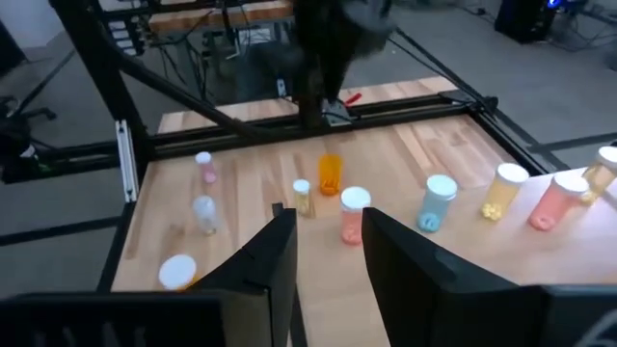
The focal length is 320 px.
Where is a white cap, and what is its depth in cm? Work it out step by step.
Position in the image: (178, 269)
Endpoints: (159, 272), (196, 272)
Size in the image = 196 - 159 = 37 px
Actual size ≈ 4.6 cm
Depth = focal length * actual size / size in the image = 320 * 4.6 / 37 = 39.8 cm
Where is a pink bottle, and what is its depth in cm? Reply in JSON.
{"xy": [569, 187], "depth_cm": 27.7}
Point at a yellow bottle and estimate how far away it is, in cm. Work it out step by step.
Position in the image: (511, 173)
Endpoints: (491, 184), (513, 198)
Size in the image = sqrt((513 - 491)^2 + (198 - 184)^2) = 26 px
Actual size ≈ 2.4 cm
Depth = focal length * actual size / size in the image = 320 * 2.4 / 26 = 29.5 cm
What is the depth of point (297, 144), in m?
0.682
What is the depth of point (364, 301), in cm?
27.5
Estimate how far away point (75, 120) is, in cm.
242.3
